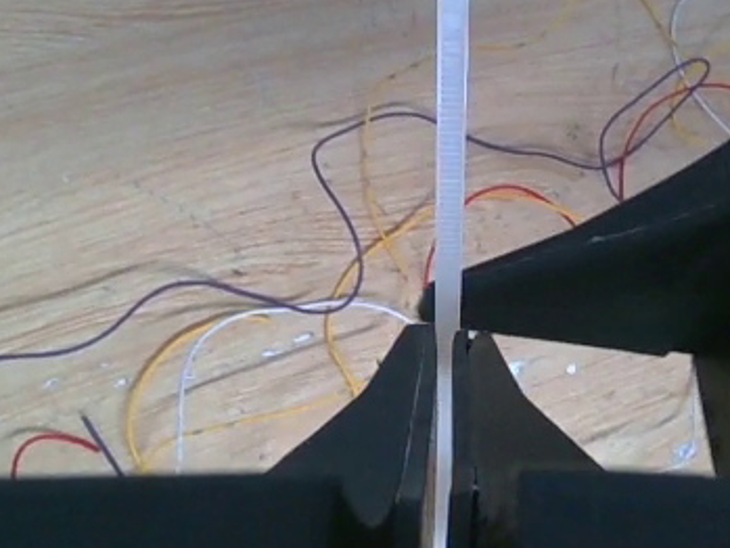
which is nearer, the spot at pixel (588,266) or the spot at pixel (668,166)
Pretty sure it's the spot at pixel (588,266).
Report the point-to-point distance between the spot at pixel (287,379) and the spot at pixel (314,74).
Straight line: 143mm.
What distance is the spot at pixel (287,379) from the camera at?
378mm from the camera.
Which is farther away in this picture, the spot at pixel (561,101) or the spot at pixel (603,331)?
Farther: the spot at pixel (561,101)
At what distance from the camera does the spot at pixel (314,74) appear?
389mm or so.
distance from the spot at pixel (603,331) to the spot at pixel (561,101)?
I get 243mm.
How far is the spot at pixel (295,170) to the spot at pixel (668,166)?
Just about 210mm.
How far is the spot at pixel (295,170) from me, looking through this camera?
Looks like 384mm.
